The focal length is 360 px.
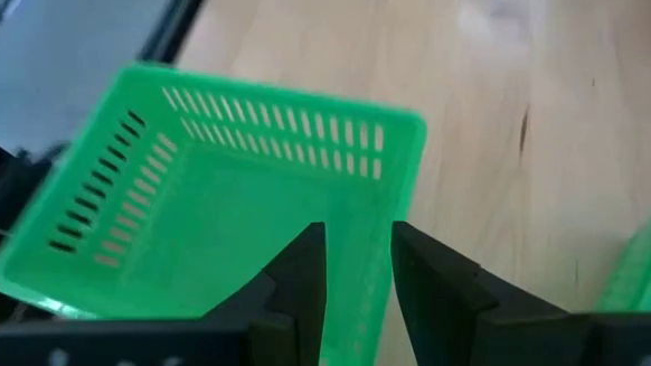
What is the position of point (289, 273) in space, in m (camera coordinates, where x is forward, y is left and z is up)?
(0.067, 0.007, -0.017)

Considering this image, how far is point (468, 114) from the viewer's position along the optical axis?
0.665ft

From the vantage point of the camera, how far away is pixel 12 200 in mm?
173

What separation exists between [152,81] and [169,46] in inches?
4.10

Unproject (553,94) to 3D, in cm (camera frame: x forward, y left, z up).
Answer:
(20.0, -13.0, 5.1)

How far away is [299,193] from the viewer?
0.194 metres

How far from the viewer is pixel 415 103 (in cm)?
21.1

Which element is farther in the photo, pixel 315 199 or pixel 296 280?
pixel 315 199

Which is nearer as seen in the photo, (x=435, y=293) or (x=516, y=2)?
(x=435, y=293)

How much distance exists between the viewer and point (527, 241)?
169 millimetres

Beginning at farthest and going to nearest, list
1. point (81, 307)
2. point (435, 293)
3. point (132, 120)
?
point (132, 120) > point (81, 307) > point (435, 293)

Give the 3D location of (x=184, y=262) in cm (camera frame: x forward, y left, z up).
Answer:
(18.8, 7.5, -4.2)

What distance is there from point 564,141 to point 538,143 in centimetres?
1.3

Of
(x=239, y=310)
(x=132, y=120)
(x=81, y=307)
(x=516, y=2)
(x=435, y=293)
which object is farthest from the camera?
(x=516, y=2)

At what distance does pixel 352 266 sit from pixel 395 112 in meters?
0.077

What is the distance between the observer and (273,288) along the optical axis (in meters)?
0.062

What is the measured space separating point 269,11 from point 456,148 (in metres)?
0.172

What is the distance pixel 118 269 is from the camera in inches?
7.09

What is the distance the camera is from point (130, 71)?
0.165 metres

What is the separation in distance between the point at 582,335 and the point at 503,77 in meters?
0.204

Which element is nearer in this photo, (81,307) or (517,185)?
(81,307)

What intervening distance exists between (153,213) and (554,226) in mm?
208

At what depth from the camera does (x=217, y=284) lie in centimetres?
18.1
